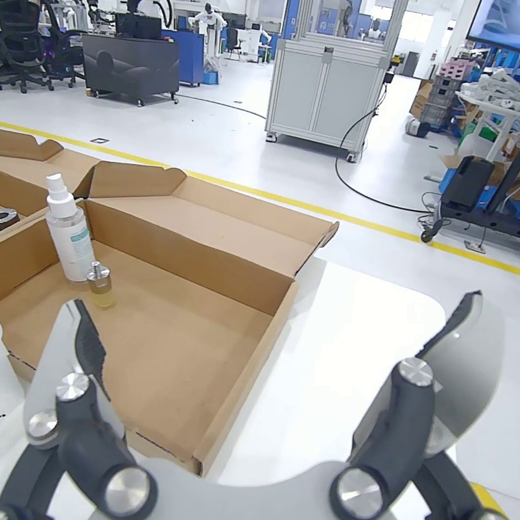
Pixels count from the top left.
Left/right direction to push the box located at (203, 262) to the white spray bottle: left.
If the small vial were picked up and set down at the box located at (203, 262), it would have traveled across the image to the right.
